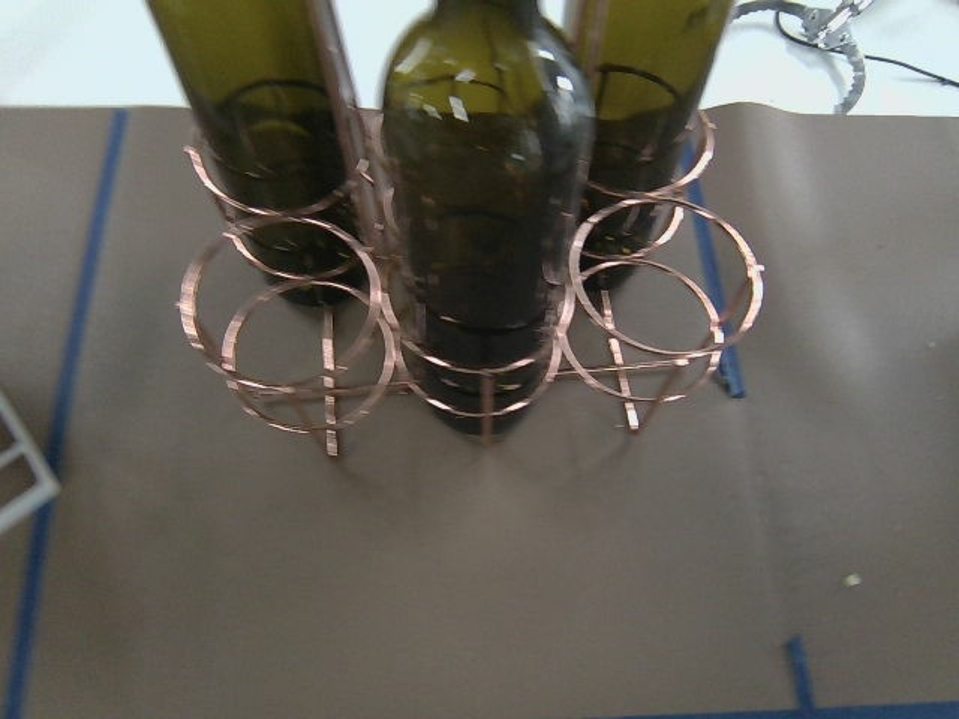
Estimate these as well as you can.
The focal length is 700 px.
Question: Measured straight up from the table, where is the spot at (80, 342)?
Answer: 0.0 centimeters.

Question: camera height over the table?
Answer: 42.0 centimeters.

